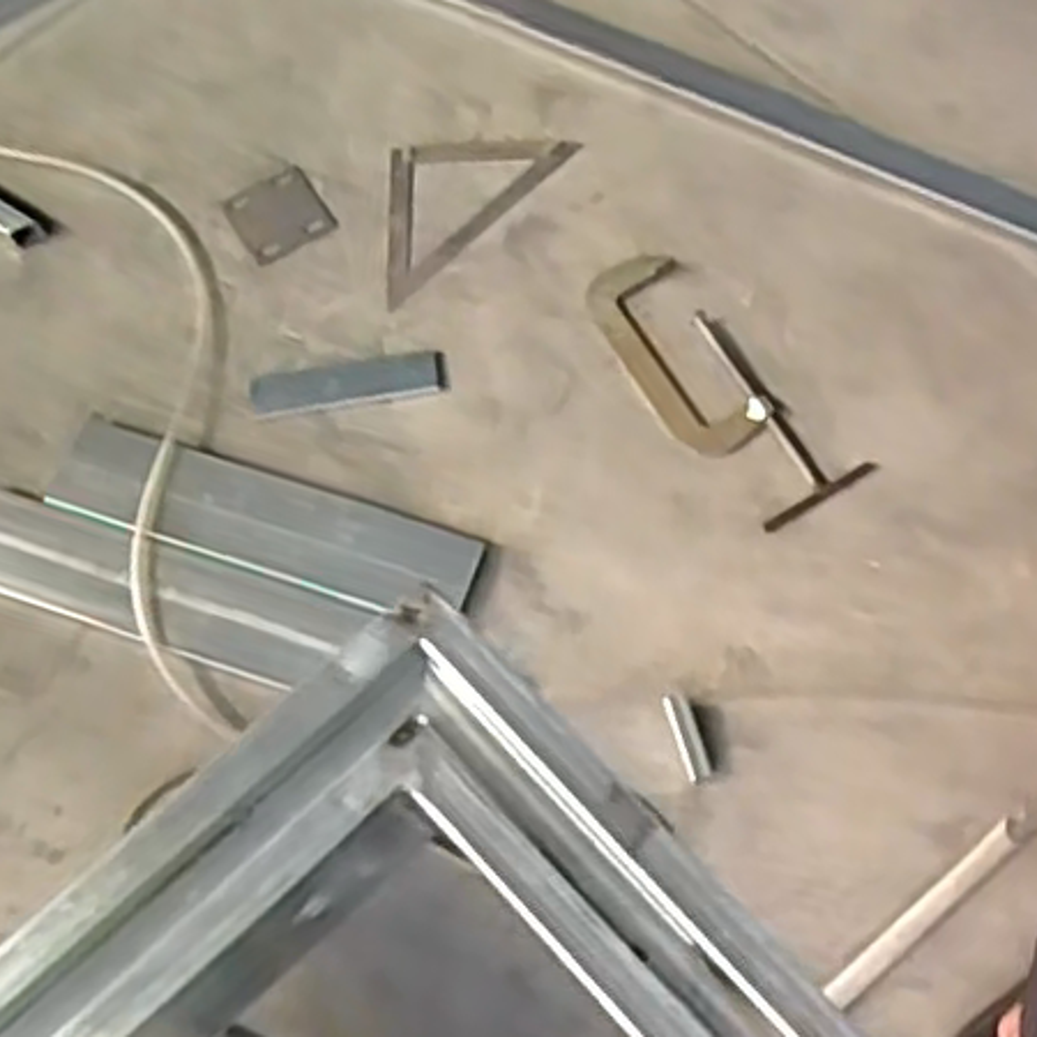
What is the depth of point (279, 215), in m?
1.613
